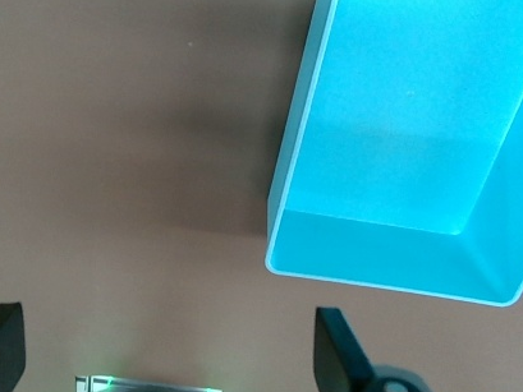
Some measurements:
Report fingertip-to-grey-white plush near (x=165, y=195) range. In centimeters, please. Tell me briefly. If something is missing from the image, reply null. null
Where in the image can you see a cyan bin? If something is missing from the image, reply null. (x=432, y=88)
